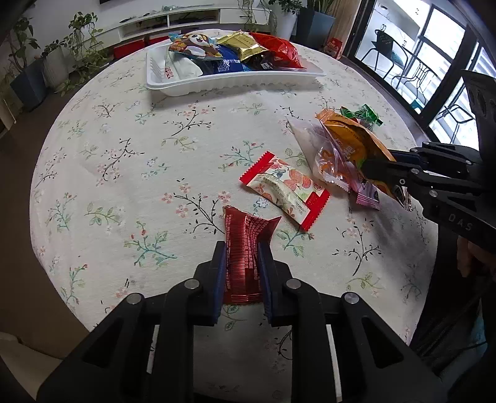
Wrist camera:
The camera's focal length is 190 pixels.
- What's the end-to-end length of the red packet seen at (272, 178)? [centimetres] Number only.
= 7.6
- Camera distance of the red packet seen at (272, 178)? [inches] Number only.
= 6.6
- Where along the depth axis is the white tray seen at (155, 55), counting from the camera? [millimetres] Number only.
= 277
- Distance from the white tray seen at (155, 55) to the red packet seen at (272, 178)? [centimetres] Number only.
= 35.6
